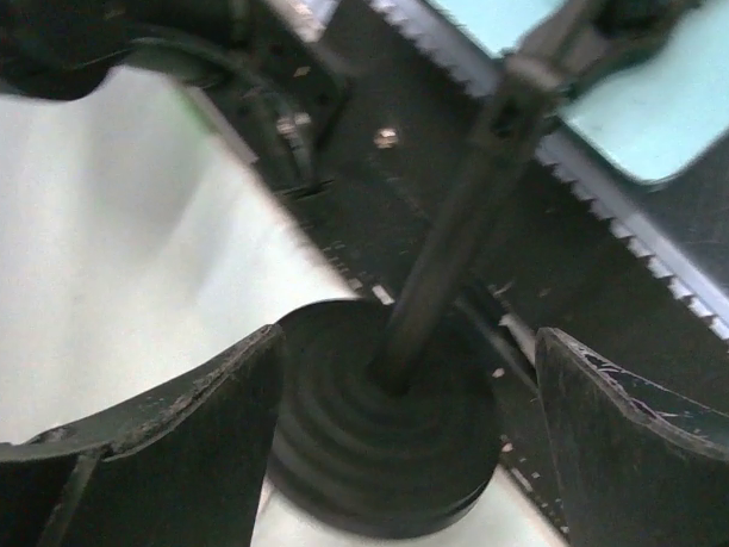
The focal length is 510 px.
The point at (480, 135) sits 143 mm from the camera.
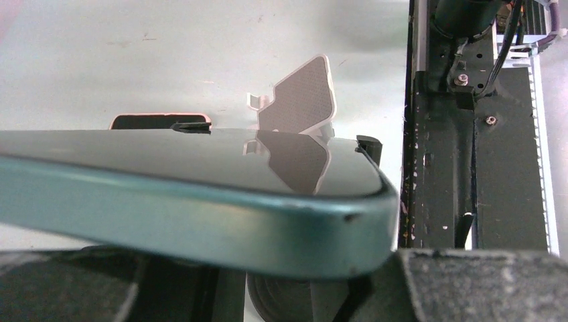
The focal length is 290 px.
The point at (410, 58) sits 362 mm from the camera.
